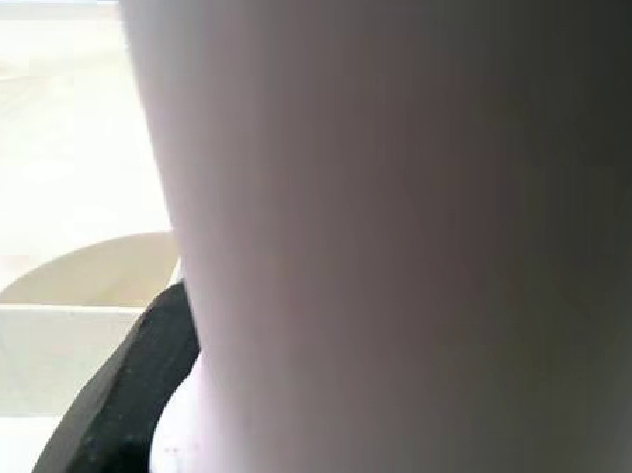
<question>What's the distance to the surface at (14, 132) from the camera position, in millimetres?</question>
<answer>265 millimetres.</answer>
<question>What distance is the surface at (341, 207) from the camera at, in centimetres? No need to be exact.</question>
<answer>5 centimetres.</answer>
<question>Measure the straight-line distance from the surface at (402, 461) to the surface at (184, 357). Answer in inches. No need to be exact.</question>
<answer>1 inch.</answer>
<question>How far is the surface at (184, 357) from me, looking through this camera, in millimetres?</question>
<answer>73 millimetres.</answer>
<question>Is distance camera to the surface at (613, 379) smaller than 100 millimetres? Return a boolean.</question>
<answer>True</answer>
